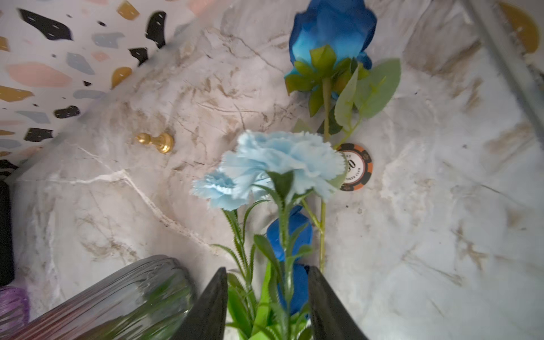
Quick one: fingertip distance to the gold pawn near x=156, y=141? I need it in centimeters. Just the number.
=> 21.3
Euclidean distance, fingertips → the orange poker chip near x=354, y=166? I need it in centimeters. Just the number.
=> 11.7
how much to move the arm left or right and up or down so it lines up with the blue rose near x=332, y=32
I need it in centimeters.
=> right: 4.2 / up: 10.7
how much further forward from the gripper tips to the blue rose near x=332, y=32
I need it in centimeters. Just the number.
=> 9.1
